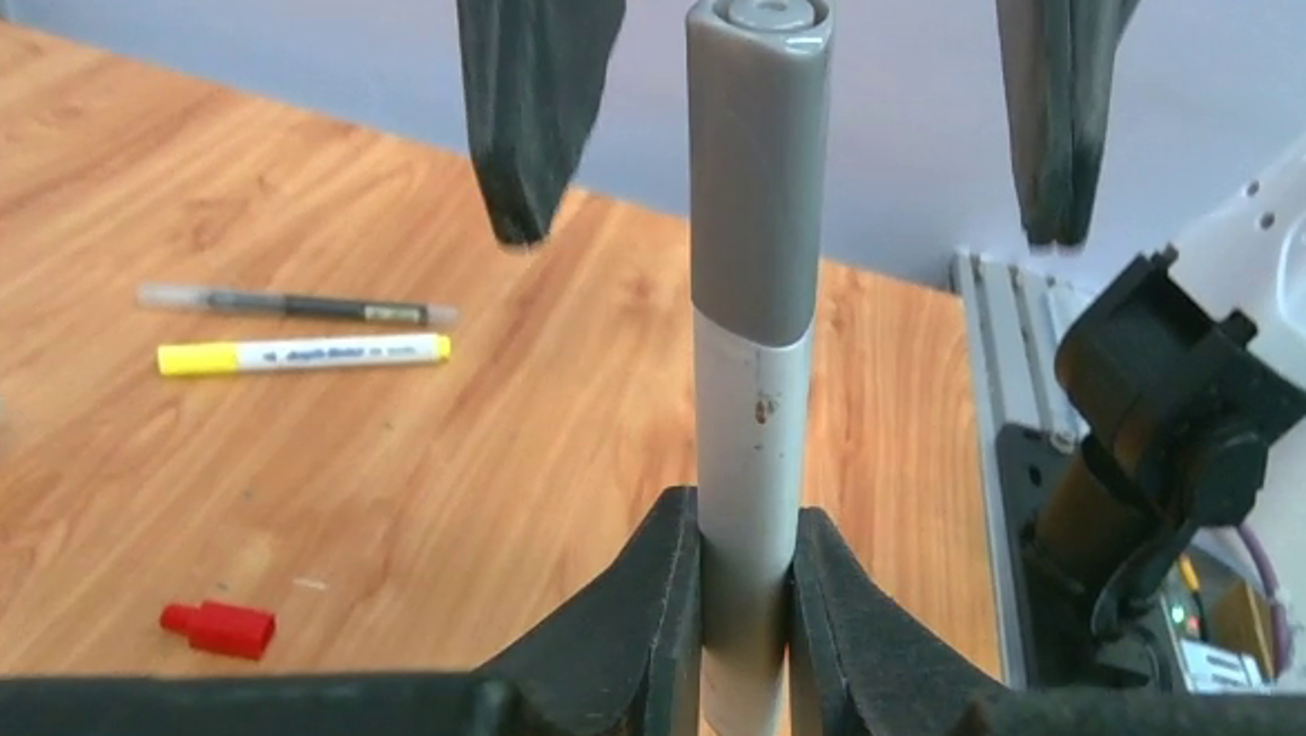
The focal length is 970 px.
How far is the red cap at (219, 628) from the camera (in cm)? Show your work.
Physical span ≈ 3.7 cm
Endpoints: (160, 618), (273, 637)
Span in the image = √((273 - 160)² + (637 - 618)²) = 115 px
Distance from the camera = focal length × physical span / span in the image = 970 × 3.7 / 115 = 31.2 cm
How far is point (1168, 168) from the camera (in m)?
0.657
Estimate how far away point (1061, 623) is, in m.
0.422
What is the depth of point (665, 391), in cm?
49.1
